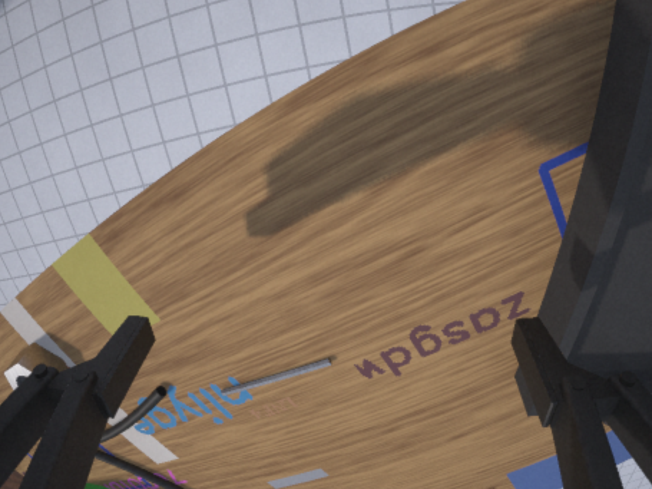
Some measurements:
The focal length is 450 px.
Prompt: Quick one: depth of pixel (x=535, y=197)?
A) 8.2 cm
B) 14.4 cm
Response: B) 14.4 cm

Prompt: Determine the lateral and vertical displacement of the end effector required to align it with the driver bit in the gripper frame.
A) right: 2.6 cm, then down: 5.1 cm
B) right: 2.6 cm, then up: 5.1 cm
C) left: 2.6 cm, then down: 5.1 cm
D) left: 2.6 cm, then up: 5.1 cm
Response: C) left: 2.6 cm, then down: 5.1 cm

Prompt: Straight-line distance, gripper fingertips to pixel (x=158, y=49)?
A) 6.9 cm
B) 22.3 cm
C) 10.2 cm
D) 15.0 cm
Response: C) 10.2 cm

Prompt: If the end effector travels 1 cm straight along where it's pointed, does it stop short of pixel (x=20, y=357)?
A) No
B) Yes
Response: B) Yes

